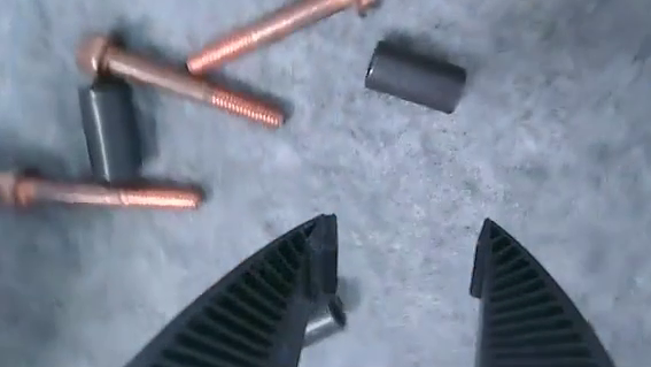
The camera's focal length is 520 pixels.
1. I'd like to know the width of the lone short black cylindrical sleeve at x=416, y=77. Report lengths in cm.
around 1.7 centimeters
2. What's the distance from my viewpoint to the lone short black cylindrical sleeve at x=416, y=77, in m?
around 0.182 meters
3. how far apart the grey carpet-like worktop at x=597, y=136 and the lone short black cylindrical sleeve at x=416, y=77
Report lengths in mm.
around 80 millimeters
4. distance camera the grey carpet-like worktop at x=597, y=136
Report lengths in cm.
around 20.5 centimeters
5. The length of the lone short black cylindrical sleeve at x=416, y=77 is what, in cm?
around 3.5 centimeters
